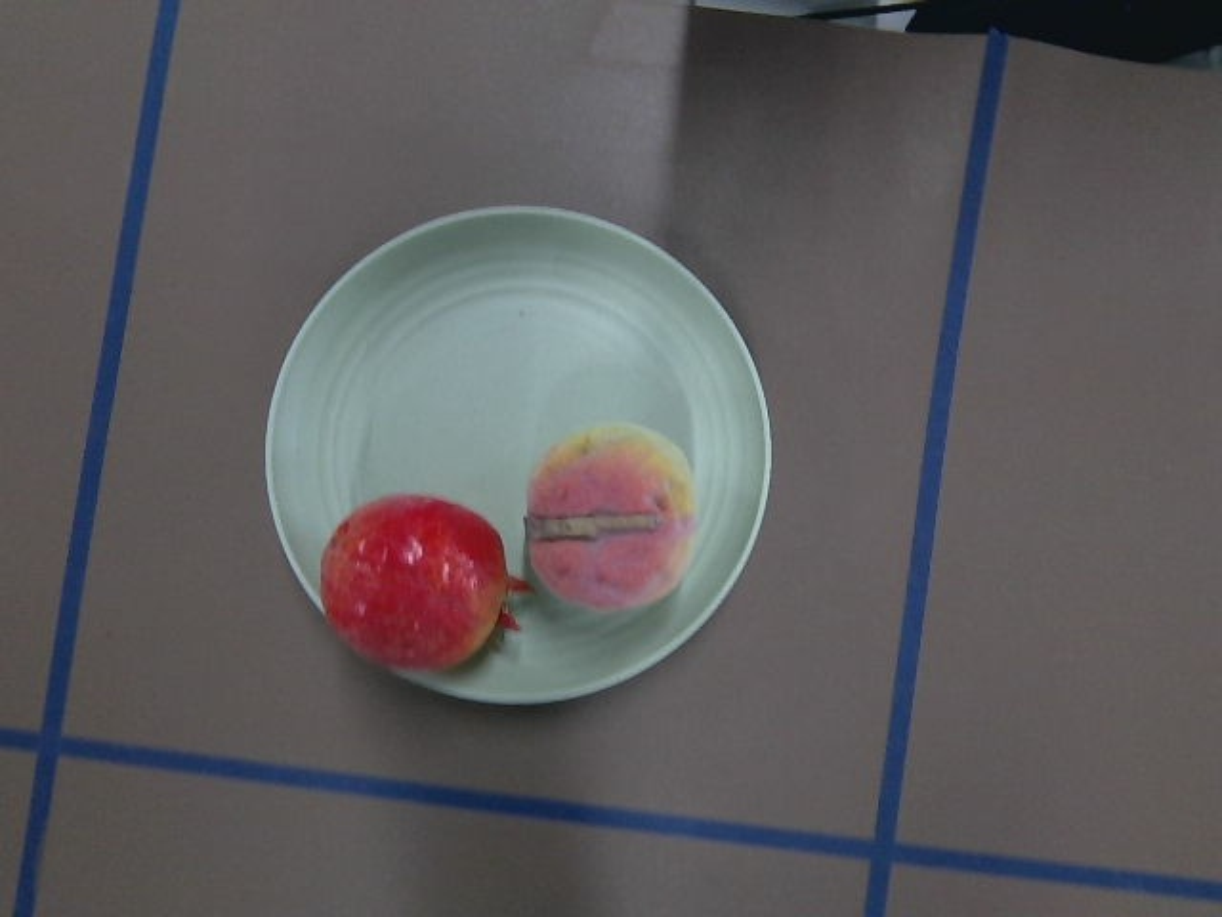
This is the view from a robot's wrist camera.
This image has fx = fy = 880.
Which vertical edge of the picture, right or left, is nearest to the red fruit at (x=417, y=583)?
left

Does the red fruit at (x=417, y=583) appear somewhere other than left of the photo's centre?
no

